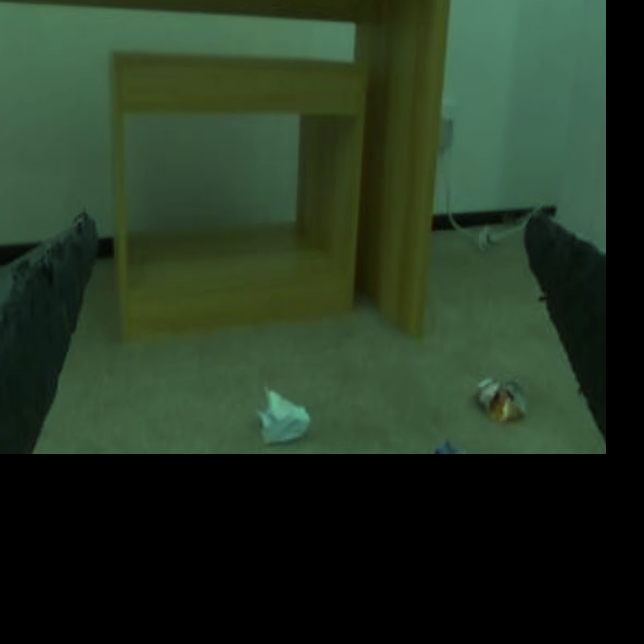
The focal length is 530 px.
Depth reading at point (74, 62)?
1.45 m
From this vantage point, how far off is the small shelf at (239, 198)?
1.68 m
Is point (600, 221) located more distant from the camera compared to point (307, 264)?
Yes
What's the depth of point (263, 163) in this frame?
1.69 m
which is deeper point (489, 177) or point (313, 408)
Point (489, 177)
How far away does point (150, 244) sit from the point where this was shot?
1.41 m
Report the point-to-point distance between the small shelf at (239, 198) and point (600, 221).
1.11 m
